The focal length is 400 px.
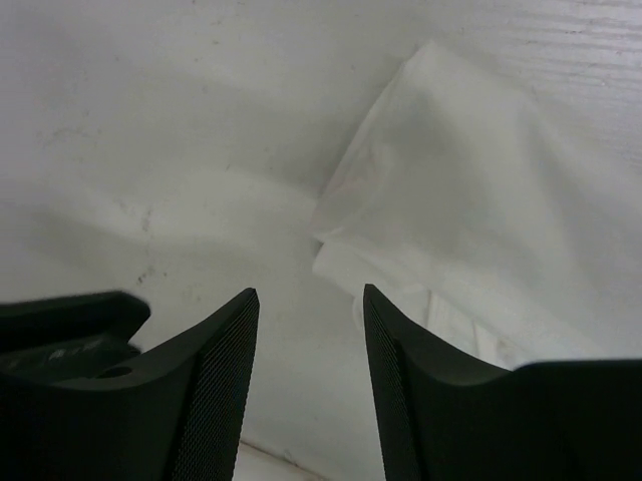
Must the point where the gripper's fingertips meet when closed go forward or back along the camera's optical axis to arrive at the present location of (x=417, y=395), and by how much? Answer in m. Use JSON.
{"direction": "back", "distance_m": 0.084}

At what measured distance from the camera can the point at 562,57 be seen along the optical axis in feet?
0.538

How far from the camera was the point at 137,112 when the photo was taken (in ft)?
0.830

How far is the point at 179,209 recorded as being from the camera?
26.4cm

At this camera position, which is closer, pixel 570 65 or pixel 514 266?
pixel 570 65

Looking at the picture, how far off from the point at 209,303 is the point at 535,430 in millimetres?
266

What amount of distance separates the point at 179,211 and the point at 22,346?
159 mm

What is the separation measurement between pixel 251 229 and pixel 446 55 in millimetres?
145

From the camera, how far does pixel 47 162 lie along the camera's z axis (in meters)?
0.298

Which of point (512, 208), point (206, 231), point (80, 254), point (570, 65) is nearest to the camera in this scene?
point (570, 65)

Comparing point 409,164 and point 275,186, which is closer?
point 409,164

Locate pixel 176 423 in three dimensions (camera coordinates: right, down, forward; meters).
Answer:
(-0.026, 0.032, 0.069)

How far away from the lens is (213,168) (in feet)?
0.803

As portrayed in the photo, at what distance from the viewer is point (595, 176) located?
0.565ft

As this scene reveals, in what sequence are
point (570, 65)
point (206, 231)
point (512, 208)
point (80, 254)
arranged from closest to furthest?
point (570, 65) → point (512, 208) → point (206, 231) → point (80, 254)

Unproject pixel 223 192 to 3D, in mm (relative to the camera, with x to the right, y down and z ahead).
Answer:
(-62, -32, 247)

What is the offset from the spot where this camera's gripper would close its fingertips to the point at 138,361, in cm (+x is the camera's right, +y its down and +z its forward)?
(-3.4, 0.5, -6.7)

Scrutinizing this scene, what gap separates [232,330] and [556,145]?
16.0cm

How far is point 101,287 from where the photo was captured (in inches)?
12.53

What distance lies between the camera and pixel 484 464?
47 millimetres

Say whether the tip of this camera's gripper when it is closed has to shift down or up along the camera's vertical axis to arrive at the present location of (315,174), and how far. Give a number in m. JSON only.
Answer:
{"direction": "up", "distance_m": 0.058}

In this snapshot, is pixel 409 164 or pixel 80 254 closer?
pixel 409 164

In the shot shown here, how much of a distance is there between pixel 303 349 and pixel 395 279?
83 millimetres

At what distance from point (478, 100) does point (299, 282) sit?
0.141m

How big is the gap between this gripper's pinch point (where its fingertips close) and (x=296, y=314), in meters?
0.110

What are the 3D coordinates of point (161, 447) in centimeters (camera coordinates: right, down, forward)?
(-2.6, 3.3, 6.3)

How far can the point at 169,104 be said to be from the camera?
24.2 centimetres
